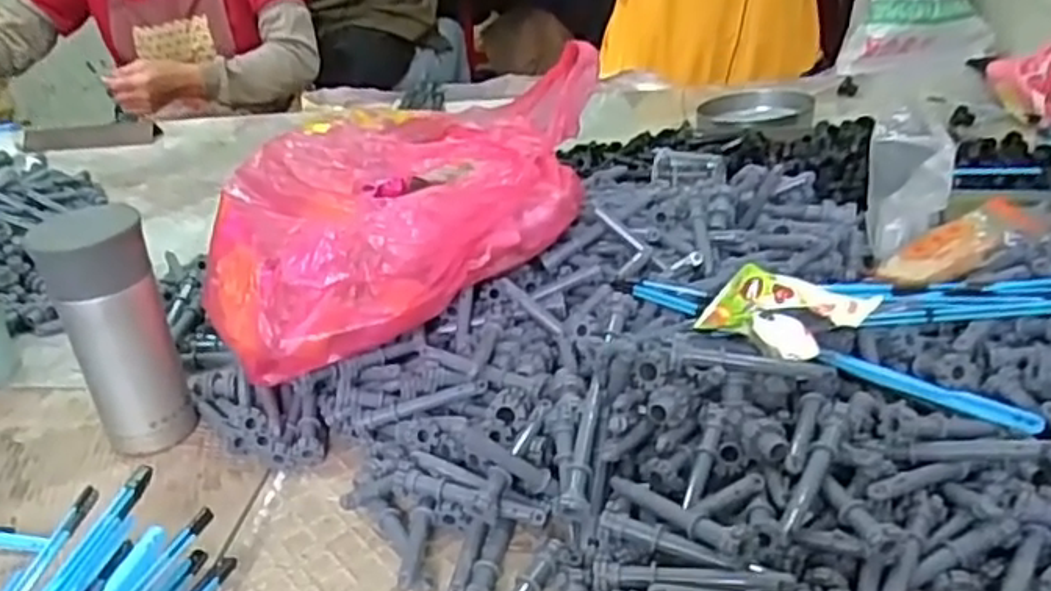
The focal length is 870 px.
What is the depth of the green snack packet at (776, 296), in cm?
55.5
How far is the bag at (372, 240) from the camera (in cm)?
66.9
